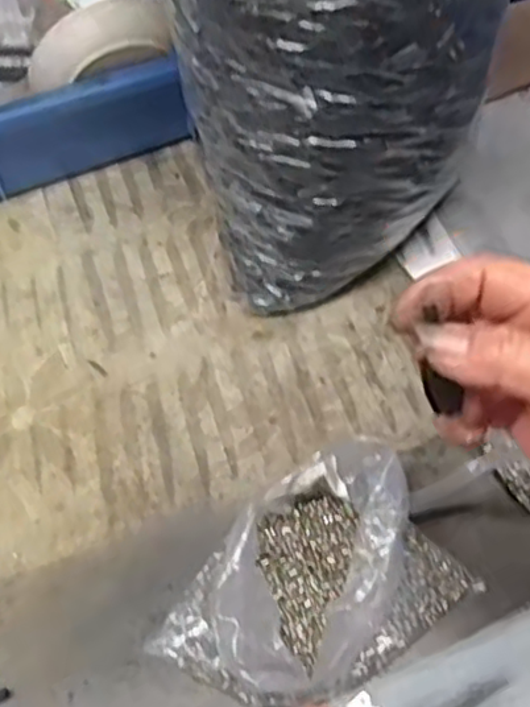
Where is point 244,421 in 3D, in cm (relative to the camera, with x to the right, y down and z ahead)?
(-1.2, 4.3, 47.1)

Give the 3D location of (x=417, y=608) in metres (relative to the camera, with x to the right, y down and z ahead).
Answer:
(0.078, 0.131, 0.382)

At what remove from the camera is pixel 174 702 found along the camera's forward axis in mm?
374

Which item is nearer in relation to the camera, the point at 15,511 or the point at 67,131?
the point at 15,511

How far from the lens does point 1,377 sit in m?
0.496

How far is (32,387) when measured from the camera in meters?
0.492

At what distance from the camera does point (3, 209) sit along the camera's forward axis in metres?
0.576

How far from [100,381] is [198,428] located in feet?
0.238

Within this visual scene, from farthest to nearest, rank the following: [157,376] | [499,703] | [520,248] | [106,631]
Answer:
[520,248] → [157,376] → [106,631] → [499,703]

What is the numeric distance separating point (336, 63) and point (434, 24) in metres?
0.049

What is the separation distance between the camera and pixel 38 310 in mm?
527

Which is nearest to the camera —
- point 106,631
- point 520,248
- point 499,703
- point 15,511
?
point 499,703

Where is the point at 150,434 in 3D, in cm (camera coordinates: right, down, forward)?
(-6.9, 5.1, 46.9)

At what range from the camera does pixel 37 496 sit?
0.448 metres

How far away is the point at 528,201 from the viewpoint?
1.855ft

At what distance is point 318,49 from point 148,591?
289mm

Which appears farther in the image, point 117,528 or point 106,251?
point 106,251

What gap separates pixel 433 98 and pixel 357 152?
0.047 meters

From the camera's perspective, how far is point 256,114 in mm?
425

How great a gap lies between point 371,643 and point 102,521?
0.546 ft

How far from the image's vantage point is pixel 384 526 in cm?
38.0

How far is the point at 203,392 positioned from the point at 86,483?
0.298ft

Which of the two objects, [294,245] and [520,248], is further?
[520,248]
